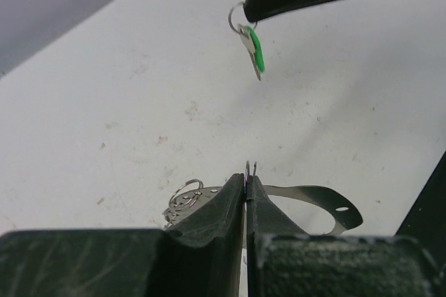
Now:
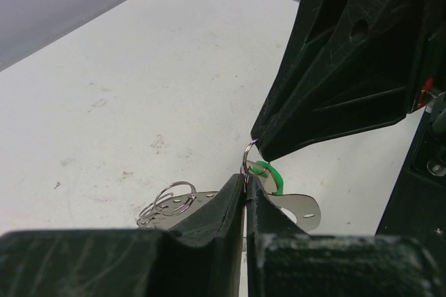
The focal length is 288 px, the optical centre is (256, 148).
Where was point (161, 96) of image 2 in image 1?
[197, 63]
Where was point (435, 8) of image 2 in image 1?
moved
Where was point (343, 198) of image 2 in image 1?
[376, 175]
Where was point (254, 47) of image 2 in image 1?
hidden
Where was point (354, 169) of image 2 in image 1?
[392, 144]
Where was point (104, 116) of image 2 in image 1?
[144, 82]
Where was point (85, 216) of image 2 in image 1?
[125, 176]
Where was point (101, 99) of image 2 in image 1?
[142, 65]
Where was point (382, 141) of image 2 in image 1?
[429, 116]
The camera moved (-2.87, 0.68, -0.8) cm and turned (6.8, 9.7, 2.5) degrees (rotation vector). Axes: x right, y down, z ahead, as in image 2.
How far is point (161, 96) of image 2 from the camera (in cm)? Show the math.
In image 1: (197, 63)
Lens distortion: small
Without the rotation = (197, 63) rotated by (-6.8, -9.7, -2.5) degrees = (143, 100)
Disparity in x = 143 - 161 = -18 px
Pixels from centre = 143 - 256 = -113 px
Depth = (focal length * move right - pixels from centre * move ahead) / disparity = (288 * (-2.87) - (-113) * (-0.8)) / (-18) = (-826.56 - 90.4) / (-18) = -916.96 / (-18) = 50.9 cm
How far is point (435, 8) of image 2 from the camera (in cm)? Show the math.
In image 1: it moved, so can't triangulate
Depth ~ 10.6 cm
